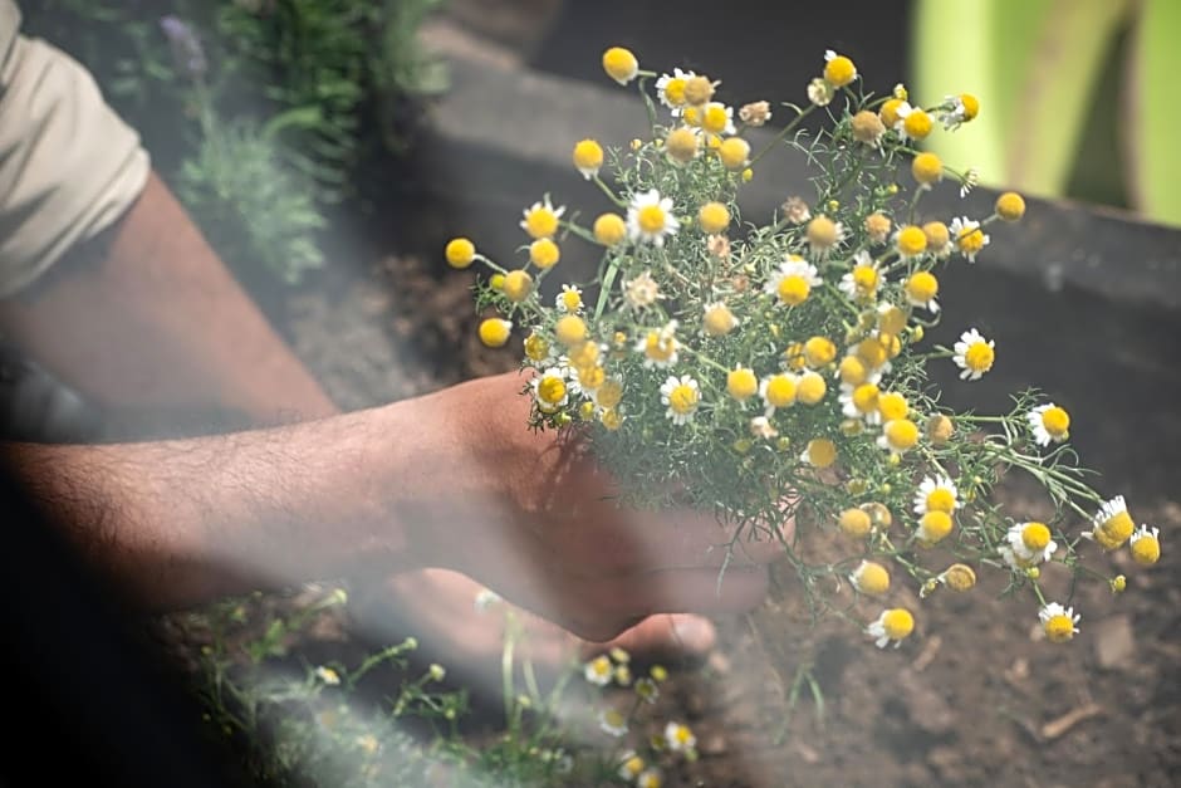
Is pixel 699,630 farther from the camera than the bunch of chamomile flower located at 798,350, or is it the other way around? -> pixel 699,630
the depth at pixel 617,454? No need to be exact. -> approx. 695 millimetres
I'd like to know the distance between pixel 687,678 and the bunch of chamomile flower located at 798,350. No need to be exact. -> approx. 338 millimetres
Estimate depth: pixel 687,678. No need to be exact. -> approx. 948 millimetres
What is the depth value of pixel 535,483? No need to be exact. -> approx. 731 millimetres
What's the straight distance from pixel 699,630 over to pixel 617,454? No need to be exact. -> approx. 261 millimetres
